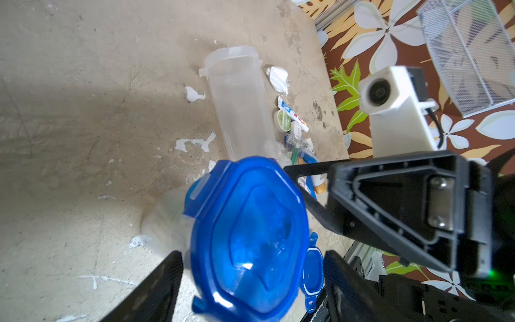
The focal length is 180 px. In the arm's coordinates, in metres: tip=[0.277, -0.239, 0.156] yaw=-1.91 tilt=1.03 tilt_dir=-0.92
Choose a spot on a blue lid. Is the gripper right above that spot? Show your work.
Blue lid: pixel (244, 202)
Going straight down, the gripper lands at: (256, 261)
Error right in the picture: about -0.010 m
Error up in the picture: about 0.027 m
Picture right, in the arm's axes = (cos(yaw), sin(yaw)) = (cos(-1.91), sin(-1.91)) = (-0.333, -0.943)
Picture up, in the arm's axes = (-sin(yaw), cos(yaw)) = (0.943, -0.333)
Move = error right * picture right + error up * picture up = -0.010 * (-0.333, -0.943) + 0.027 * (0.943, -0.333) = (0.029, 0.000) m
Goal = tip + move = (0.277, -0.239) + (0.029, 0.000) = (0.306, -0.239) m
Length of the move = sqrt(0.029^2 + 0.000^2) = 0.029 m
Lined up (within 0.02 m)? 0.029 >= 0.02, so no
